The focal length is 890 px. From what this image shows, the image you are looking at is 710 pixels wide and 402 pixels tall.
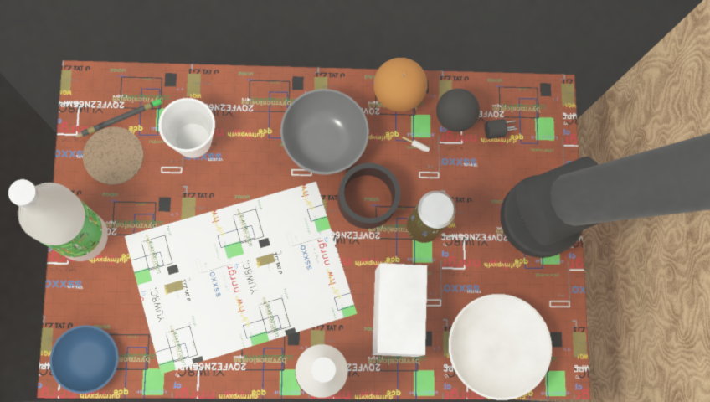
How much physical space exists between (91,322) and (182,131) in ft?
1.03

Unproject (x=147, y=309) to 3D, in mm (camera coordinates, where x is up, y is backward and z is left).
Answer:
(-159, -1310, 304)

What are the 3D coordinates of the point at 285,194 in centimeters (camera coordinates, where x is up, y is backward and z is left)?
(1.0, -135.9, 10.5)

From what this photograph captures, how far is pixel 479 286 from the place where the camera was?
4.432ft

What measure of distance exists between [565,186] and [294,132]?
1.412ft

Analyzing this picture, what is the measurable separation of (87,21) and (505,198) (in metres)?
1.34

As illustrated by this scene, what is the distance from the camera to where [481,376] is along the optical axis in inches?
51.80

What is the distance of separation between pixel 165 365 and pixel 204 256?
16.8 centimetres

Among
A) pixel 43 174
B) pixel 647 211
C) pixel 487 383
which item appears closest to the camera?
pixel 647 211

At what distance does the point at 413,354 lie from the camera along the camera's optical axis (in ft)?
4.12

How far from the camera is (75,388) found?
1262mm

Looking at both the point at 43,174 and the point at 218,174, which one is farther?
the point at 43,174

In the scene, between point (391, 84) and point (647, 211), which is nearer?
point (647, 211)

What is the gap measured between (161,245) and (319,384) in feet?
1.17

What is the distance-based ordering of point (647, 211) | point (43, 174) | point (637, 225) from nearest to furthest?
point (647, 211) → point (637, 225) → point (43, 174)

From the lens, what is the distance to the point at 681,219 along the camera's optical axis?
123.8 cm

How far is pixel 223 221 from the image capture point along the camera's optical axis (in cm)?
134.4

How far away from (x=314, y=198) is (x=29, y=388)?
71.2 cm

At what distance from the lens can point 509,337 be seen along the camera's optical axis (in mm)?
1334

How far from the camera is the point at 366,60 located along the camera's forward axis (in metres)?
2.28

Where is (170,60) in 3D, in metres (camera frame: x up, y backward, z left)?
(0.352, -2.243, 0.464)

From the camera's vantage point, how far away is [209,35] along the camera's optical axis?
89.14 inches
